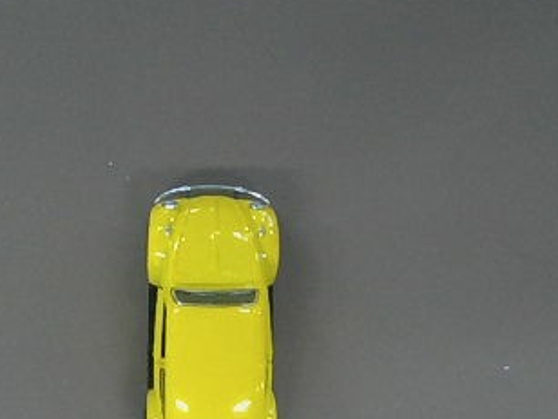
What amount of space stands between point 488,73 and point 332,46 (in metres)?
0.063

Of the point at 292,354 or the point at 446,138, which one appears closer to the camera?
the point at 292,354

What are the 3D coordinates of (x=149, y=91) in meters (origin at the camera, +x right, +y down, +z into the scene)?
(-0.050, -0.045, 0.322)

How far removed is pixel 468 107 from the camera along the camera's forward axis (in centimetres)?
34.1

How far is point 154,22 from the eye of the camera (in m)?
0.327

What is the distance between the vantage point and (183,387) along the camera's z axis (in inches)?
10.75

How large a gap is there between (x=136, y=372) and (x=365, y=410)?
87 millimetres

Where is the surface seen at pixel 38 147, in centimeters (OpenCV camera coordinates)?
(-9.0, -2.3, 31.3)

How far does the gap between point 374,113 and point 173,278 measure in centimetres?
10.7

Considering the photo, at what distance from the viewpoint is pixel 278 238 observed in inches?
12.02

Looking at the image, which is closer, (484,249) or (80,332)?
(80,332)

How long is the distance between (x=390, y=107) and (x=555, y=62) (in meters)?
0.070

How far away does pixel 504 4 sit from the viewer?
34.9 centimetres

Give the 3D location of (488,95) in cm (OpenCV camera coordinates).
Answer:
(8.2, -4.5, 34.3)

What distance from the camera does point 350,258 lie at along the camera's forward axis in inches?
12.80

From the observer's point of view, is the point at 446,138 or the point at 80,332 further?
the point at 446,138

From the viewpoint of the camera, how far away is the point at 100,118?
0.318 meters

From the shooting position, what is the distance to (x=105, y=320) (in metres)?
0.307

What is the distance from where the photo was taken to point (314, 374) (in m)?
0.316

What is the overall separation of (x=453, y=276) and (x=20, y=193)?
0.168m
